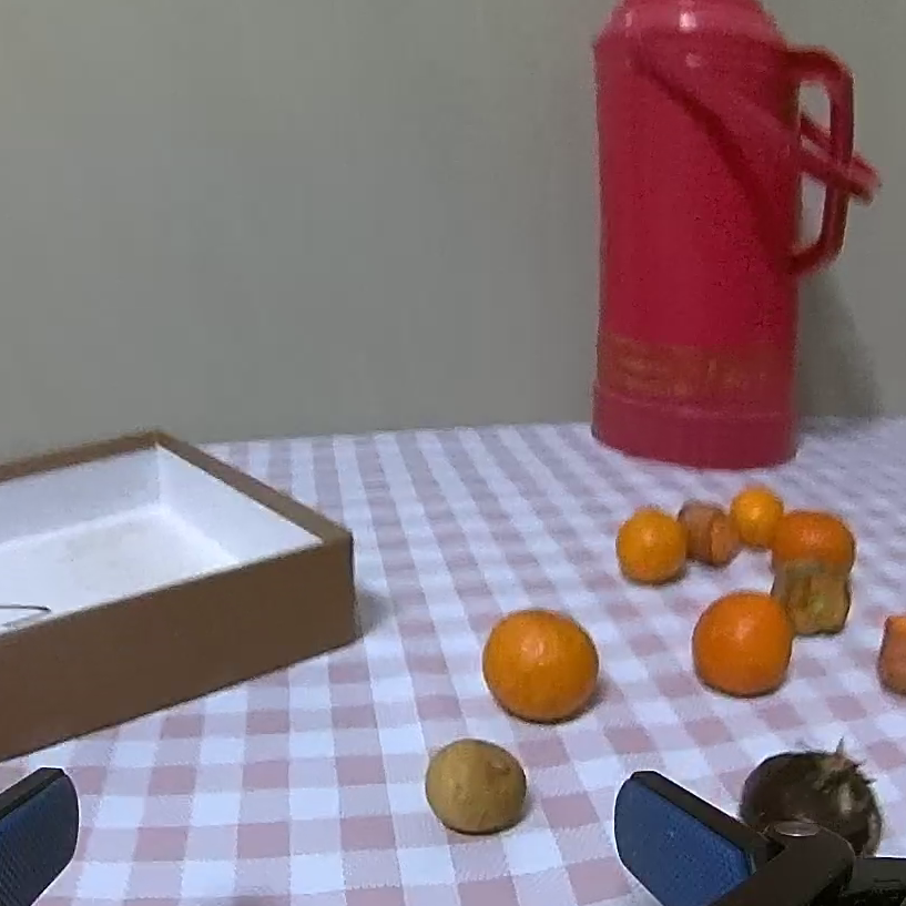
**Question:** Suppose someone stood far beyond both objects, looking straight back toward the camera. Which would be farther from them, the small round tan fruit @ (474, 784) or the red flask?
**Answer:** the small round tan fruit

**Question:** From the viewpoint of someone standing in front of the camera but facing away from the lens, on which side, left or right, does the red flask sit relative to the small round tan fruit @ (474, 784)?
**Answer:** right

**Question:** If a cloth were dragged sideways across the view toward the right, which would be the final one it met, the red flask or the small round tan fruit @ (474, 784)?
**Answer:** the red flask

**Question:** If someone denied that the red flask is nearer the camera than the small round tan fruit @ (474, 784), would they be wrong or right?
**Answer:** right

